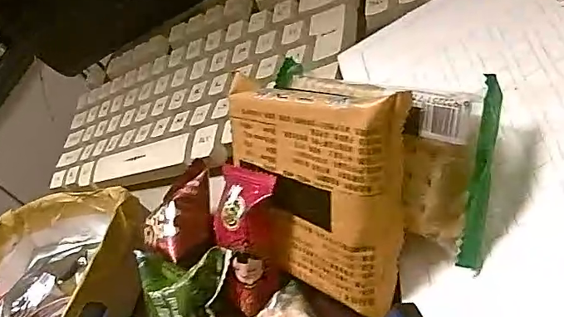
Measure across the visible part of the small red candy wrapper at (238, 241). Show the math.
True size ≈ 2.2 cm
Endpoints: (215, 242), (271, 240)
Apparent size = √((271 - 215)² + (242 - 240)²) = 56 px
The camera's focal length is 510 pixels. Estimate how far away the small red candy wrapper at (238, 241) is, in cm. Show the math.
Depth = focal length · true size / apparent size = 510 · 2.2 / 56 = 20.0 cm
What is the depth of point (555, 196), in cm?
14.1
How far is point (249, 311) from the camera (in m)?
0.193
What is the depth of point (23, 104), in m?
1.097
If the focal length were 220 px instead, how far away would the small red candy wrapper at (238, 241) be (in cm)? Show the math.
Depth = focal length · true size / apparent size = 220 · 2.2 / 56 = 8.6 cm
